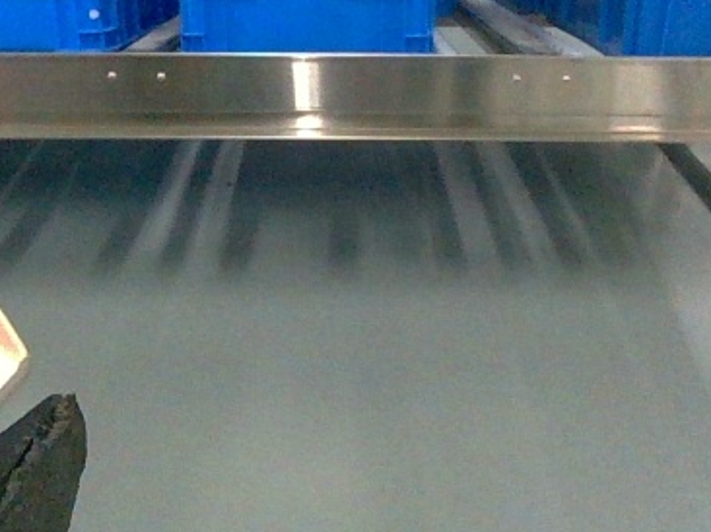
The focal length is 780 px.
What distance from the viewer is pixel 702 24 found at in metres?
0.93

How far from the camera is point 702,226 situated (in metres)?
1.26

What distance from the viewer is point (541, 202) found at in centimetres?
131.4

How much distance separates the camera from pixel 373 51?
3.083ft

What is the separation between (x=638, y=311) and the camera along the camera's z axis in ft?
3.48

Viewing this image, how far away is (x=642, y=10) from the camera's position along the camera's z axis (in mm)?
921

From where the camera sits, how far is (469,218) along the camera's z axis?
1266 millimetres

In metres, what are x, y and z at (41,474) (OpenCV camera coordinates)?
(-0.035, 0.023, 0.085)

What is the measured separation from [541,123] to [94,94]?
1.733 ft

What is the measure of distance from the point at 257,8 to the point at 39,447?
897 mm

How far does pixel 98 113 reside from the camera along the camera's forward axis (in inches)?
35.43

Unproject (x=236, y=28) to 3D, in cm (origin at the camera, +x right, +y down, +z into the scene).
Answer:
(-14.5, -28.8, 92.8)

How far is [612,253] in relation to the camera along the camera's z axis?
1182 millimetres

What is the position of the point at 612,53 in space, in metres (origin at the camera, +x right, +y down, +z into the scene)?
(0.330, -0.274, 1.001)
